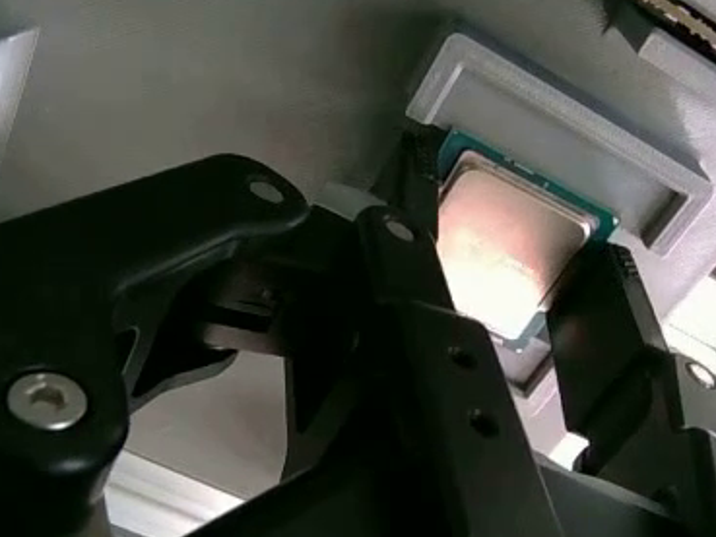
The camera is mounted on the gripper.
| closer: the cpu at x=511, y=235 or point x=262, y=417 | cpu at x=511, y=235 |
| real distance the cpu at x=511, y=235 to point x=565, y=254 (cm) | 1.2 |
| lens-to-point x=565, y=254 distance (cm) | 14.9 |
